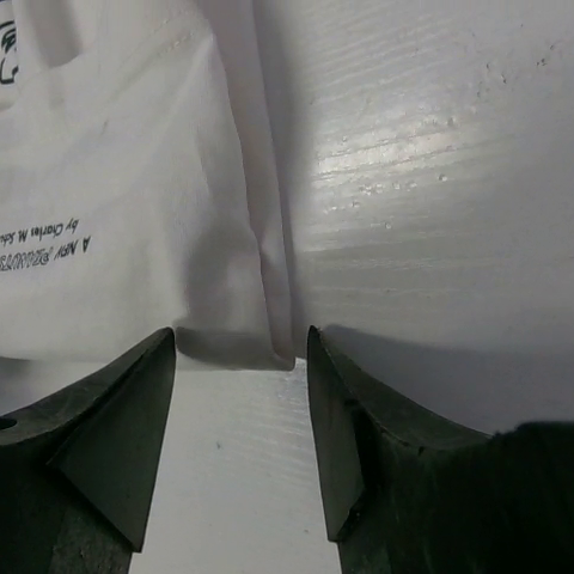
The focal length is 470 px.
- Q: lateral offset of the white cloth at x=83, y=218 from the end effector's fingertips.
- Just about 0.056 meters left.
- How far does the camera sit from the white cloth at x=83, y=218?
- Depth: 0.164 meters.
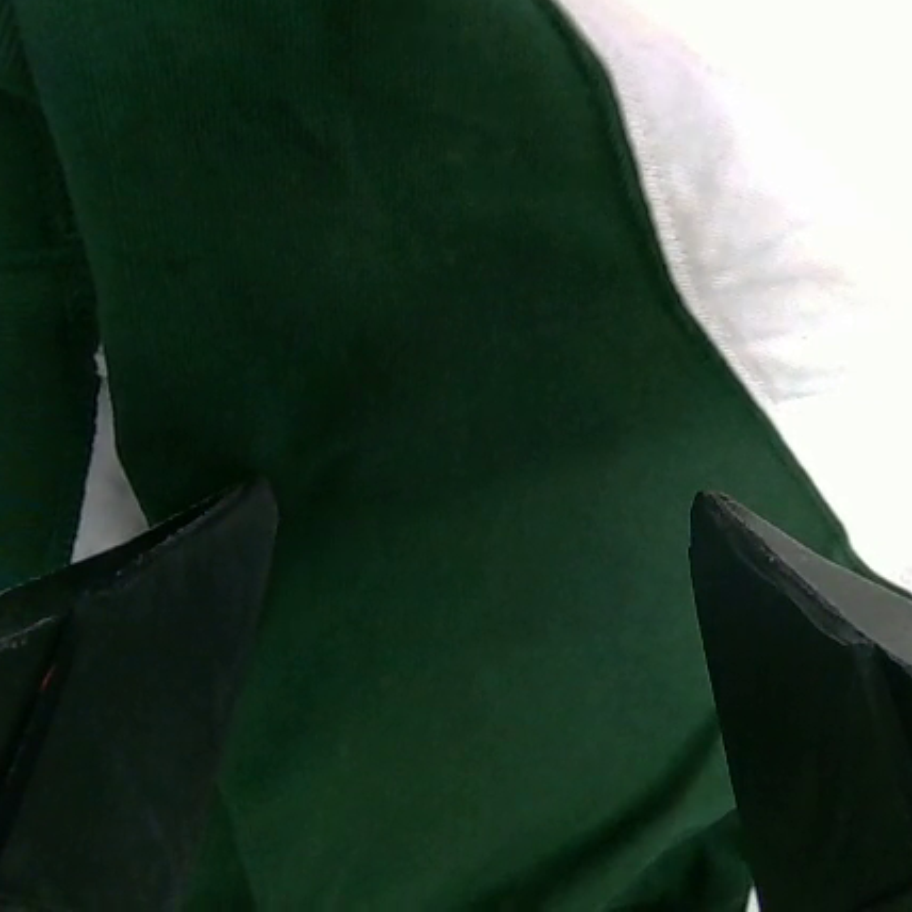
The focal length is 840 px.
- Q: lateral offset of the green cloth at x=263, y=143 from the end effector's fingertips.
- Just about 0.031 meters left.
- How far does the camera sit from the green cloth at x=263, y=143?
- Depth: 0.121 meters.
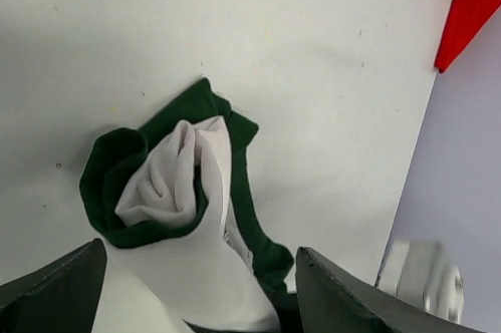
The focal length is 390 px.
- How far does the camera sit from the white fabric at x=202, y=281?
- Depth: 0.200 meters.
